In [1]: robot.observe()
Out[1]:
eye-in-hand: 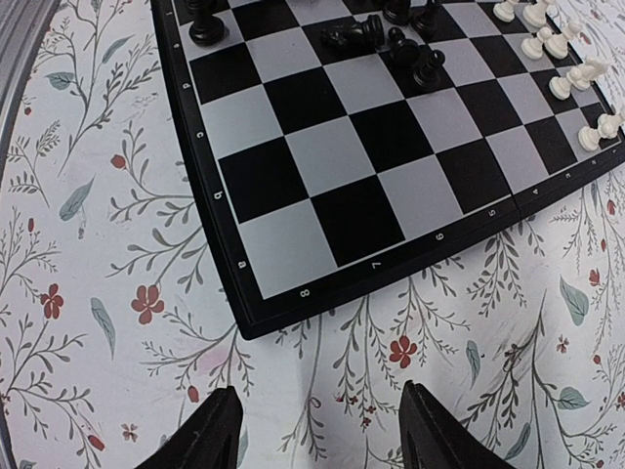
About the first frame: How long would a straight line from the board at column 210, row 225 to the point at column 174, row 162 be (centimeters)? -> Around 4.8 centimetres, point to point.
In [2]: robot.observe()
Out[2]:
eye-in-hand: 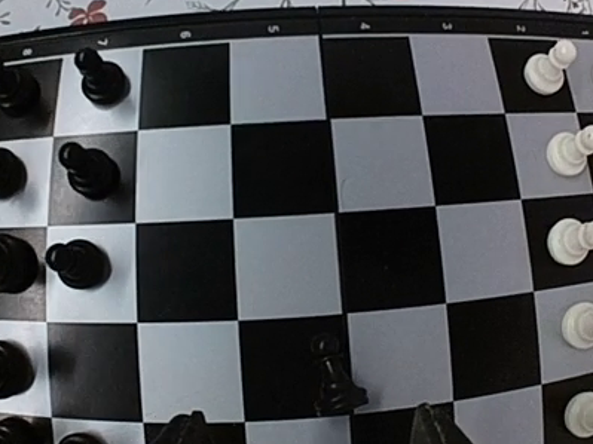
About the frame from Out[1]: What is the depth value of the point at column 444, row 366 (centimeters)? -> Estimated at 14.4 centimetres.
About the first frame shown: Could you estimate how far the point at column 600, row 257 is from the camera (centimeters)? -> 15.9 centimetres, roughly.
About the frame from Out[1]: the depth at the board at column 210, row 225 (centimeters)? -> 13.7 centimetres or so.
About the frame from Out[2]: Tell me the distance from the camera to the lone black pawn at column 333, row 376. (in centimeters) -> Maybe 14.3 centimetres.
